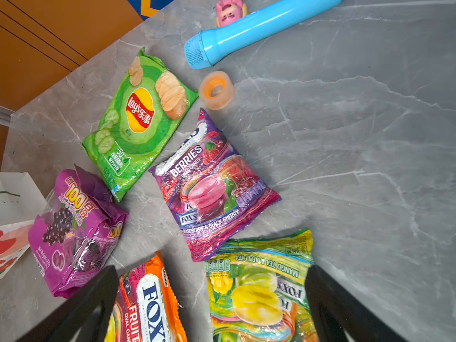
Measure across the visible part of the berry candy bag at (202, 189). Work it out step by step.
Real size ≈ 12.4 cm
Edge pixels: (172, 155), (238, 230)
Apparent size = √((238 - 172)² + (230 - 155)²) = 100 px
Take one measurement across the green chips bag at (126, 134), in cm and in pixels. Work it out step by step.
Real size ≈ 20.7 cm
Edge pixels: (101, 173), (169, 72)
Apparent size = √((169 - 101)² + (173 - 72)²) = 122 px
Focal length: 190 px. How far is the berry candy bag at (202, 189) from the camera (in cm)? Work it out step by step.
Distance from the camera = focal length × real size / apparent size = 190 × 12.4 / 100 = 23.6 cm
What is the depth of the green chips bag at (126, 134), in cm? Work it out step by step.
Distance from the camera = focal length × real size / apparent size = 190 × 20.7 / 122 = 32.2 cm
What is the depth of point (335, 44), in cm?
24.3
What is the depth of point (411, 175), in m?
0.186
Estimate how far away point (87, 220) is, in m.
0.282
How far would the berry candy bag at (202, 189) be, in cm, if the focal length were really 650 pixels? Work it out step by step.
Distance from the camera = focal length × real size / apparent size = 650 × 12.4 / 100 = 80.6 cm
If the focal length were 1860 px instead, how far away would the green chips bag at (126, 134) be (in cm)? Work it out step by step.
Distance from the camera = focal length × real size / apparent size = 1860 × 20.7 / 122 = 315.6 cm
